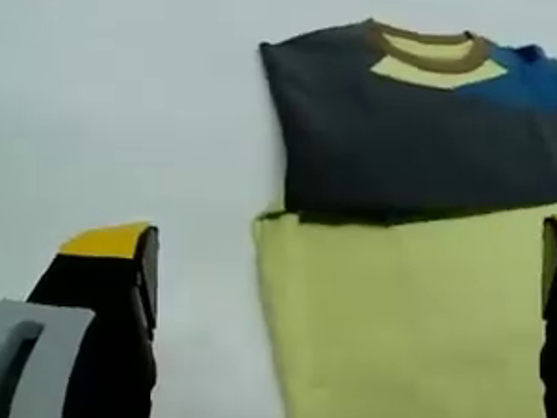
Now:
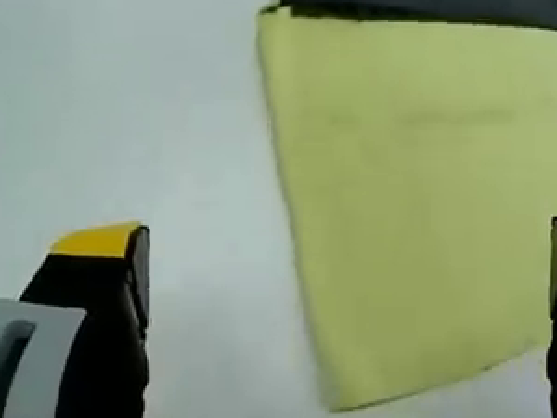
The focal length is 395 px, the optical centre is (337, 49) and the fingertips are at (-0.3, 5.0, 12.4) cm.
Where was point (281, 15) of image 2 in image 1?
[286, 225]
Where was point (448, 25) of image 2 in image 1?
[484, 220]
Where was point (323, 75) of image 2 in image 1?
[343, 322]
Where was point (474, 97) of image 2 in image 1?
[512, 320]
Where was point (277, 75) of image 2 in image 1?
[287, 335]
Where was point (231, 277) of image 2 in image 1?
out of view
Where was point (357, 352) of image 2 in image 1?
out of view
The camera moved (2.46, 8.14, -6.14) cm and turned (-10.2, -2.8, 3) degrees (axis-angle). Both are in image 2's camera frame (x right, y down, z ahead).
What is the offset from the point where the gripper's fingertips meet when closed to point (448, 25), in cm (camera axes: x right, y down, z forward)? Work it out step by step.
Match in image 1: (484, 220)
Lens distortion: too large to triangulate
Depth: about 29.4 cm
Right of the camera: about 8.5 cm
Down from the camera: about -1.9 cm
From the fingertips = (right, down, depth) - fingertips = (8.5, -1.9, 29.4) - (-0.3, 5.0, 12.4) = (8.8, -6.9, 17.0) cm
Would closing now pinch that exact spot? no
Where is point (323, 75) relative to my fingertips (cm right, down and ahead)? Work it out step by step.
Match in image 1: (343, 322)
Lens distortion: too large to triangulate
Depth: about 23.8 cm
Right of the camera = (x - centre x) * depth / focal length = (323 - 337) * 23.8 / 395 = -0.8 cm
Down from the camera = (y - centre y) * depth / focal length = (75 - 49) * 23.8 / 395 = 1.6 cm
From the fingertips = (right, down, depth) - fingertips = (-0.8, 1.6, 23.8) - (-0.3, 5.0, 12.4) = (-0.5, -3.4, 11.4) cm
Would closing now pinch that exact spot? no
